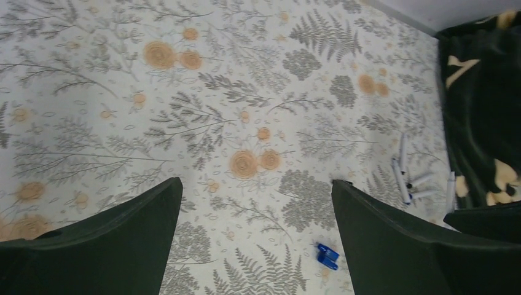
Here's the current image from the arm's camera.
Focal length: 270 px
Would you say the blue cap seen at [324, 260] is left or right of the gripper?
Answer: right
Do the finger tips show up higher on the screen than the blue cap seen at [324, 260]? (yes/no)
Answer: Yes.
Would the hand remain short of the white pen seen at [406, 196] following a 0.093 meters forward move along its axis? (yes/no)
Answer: Yes.
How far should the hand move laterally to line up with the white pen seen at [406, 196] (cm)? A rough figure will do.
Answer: right 26
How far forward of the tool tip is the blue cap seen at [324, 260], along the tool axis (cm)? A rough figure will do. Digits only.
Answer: 4
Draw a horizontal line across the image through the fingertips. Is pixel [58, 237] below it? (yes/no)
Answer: Yes.
